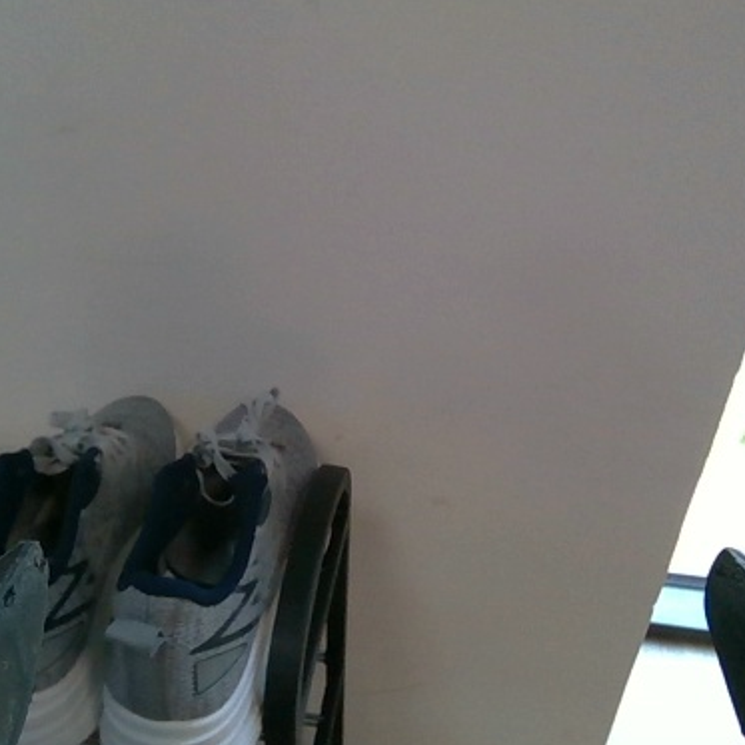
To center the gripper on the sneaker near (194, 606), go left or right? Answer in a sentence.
In the photo, the sneaker near (194, 606) is found to the left of the gripper.
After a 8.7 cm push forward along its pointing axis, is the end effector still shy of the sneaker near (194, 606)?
Yep
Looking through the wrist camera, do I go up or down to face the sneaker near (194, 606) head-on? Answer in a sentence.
In the camera picture, the jaws need to travel toward the sneaker near (194, 606) by going down.
